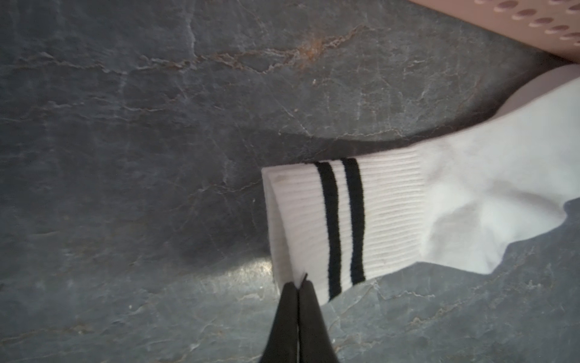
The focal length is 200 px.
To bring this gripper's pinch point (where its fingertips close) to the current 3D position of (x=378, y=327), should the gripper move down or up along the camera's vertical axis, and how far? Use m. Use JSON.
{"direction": "down", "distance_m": 0.054}

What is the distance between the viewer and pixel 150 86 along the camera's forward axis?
100 mm

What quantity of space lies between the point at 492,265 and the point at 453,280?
0.029 meters

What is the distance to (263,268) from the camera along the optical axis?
0.126 m

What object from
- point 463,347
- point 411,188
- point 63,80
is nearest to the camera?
point 63,80

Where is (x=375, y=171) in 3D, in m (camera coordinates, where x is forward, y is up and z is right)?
(0.123, 0.004, 0.050)

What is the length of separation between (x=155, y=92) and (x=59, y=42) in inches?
1.61

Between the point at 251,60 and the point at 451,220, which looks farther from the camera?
the point at 451,220

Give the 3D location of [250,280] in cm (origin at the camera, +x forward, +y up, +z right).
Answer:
(12.5, -5.8, -2.5)

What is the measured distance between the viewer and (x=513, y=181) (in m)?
0.148

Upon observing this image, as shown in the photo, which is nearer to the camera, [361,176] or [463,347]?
[361,176]

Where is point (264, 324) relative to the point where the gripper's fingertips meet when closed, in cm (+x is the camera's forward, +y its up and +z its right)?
(3.6, -3.7, -1.8)

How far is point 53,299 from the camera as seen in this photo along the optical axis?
10.3 centimetres

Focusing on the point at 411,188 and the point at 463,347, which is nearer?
the point at 411,188

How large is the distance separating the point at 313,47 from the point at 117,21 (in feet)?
0.313

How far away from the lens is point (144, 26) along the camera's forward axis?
0.096 m

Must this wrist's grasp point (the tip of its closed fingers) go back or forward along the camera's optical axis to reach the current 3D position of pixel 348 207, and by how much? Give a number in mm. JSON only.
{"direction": "forward", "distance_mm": 20}

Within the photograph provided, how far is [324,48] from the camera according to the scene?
11.7 centimetres

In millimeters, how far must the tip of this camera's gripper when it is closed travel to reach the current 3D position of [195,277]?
60

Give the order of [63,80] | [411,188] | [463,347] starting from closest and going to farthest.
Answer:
1. [63,80]
2. [411,188]
3. [463,347]

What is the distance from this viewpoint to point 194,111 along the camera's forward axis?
0.106 m

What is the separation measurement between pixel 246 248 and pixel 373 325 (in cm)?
11.2

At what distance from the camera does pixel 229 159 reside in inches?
4.45

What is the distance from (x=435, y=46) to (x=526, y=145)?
96mm

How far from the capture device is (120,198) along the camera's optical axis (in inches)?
4.07

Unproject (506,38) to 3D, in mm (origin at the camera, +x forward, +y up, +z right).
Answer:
(145, 94, 153)

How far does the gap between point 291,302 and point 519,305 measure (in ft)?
0.807
